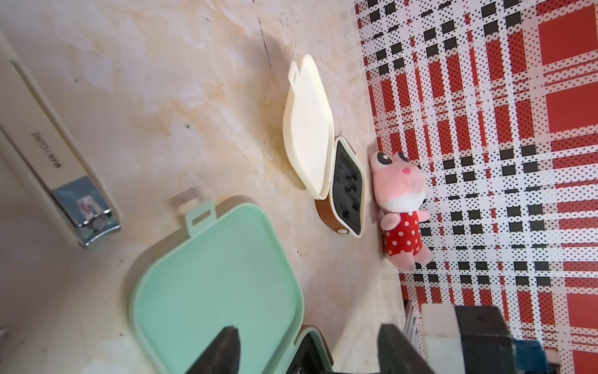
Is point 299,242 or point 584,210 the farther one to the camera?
point 584,210

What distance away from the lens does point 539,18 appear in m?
0.436

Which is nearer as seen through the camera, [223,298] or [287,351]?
[223,298]

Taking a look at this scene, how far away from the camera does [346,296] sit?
0.317 metres

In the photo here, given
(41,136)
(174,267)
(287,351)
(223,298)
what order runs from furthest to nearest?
1. (287,351)
2. (223,298)
3. (174,267)
4. (41,136)

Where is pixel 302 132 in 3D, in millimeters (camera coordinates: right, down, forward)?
(4, -42, 212)

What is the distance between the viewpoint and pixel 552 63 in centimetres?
43.6

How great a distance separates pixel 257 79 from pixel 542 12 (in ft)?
1.773

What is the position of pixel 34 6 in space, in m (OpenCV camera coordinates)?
(-0.108, -0.069, 0.109)

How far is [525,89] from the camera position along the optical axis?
0.459m

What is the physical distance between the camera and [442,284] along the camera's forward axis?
1.918ft

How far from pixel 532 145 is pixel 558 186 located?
0.278 feet

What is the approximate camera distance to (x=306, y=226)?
25.9 centimetres

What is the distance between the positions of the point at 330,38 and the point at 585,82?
44.0 cm

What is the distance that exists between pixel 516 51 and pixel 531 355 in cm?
52.9

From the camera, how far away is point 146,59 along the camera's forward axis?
14.5cm

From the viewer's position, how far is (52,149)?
98mm

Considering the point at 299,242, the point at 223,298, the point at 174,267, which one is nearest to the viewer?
the point at 174,267

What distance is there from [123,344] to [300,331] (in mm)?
134

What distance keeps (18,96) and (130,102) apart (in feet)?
0.138

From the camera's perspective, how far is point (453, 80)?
0.516 metres

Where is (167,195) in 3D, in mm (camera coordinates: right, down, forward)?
(-73, 5, 143)

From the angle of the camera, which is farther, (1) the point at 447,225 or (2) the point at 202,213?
(1) the point at 447,225
